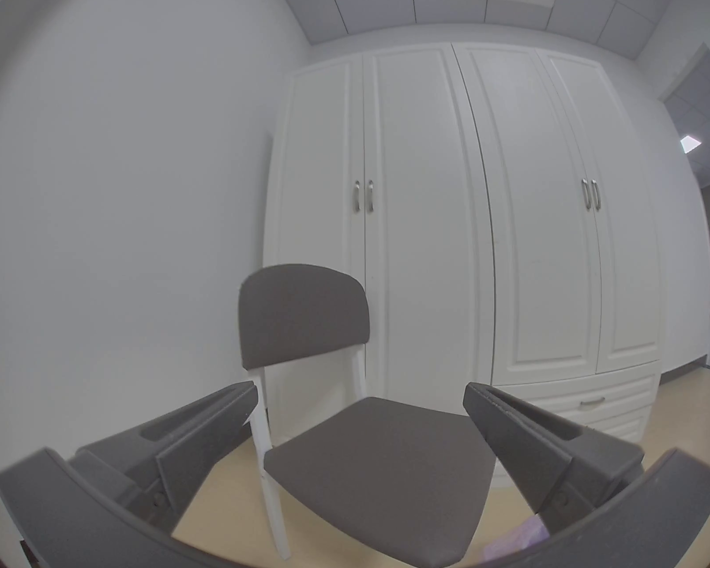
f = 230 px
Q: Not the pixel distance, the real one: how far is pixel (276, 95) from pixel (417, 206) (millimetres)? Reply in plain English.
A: The 3D distance between pixel (276, 95) and pixel (417, 206) comes to 1172 millimeters.
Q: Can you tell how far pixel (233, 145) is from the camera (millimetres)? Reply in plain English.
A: Pixel (233, 145) has a depth from the camera of 862 millimeters.
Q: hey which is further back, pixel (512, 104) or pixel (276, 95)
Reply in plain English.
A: Of pixel (512, 104) and pixel (276, 95), the more distant from the viewpoint is pixel (276, 95).
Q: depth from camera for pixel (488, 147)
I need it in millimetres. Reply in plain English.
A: From the viewpoint of this photo, pixel (488, 147) is 616 millimeters away.
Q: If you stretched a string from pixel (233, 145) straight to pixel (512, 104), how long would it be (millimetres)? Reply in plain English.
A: The segment joining pixel (233, 145) and pixel (512, 104) has a length of 1171 millimeters.
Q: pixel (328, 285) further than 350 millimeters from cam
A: yes
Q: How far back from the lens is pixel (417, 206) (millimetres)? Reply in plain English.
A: In camera coordinates, pixel (417, 206) has a depth of 682 millimeters.
